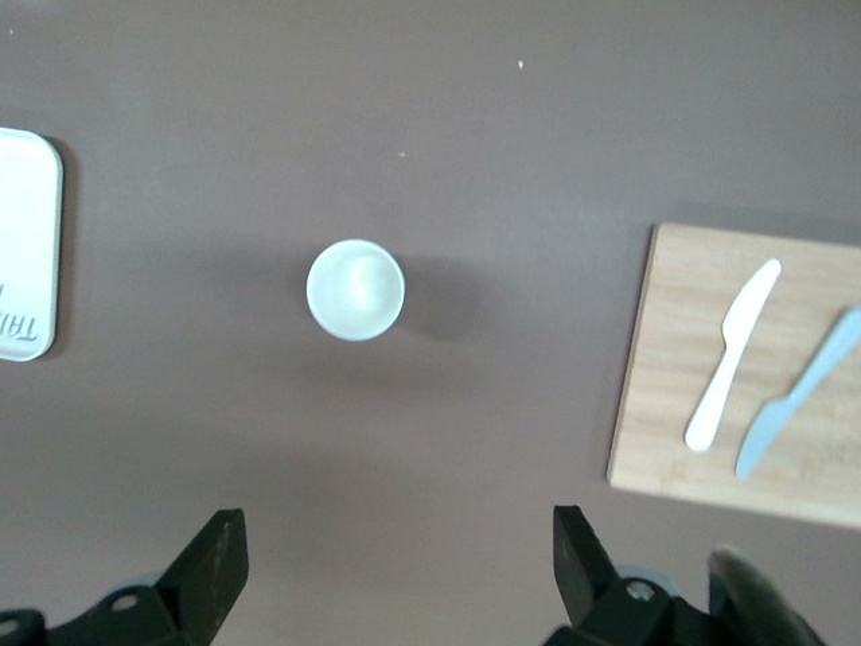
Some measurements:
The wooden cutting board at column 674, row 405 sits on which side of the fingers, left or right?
right
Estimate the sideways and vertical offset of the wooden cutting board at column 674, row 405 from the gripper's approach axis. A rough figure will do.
right: 226 mm / down: 45 mm
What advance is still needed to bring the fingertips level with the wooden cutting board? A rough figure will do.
approximately 287 mm
